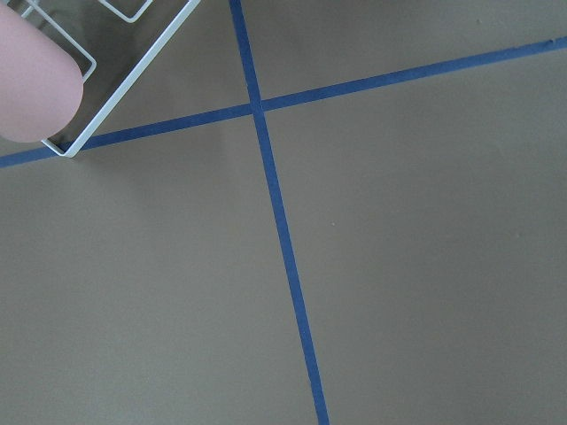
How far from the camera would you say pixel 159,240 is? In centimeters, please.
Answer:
36.9 cm.
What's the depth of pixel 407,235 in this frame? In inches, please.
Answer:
14.6 in.
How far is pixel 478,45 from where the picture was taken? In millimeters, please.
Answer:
360 mm.
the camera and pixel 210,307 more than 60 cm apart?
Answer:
Nope.
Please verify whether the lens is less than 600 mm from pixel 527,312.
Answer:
Yep.
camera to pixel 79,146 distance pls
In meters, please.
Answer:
0.359 m.
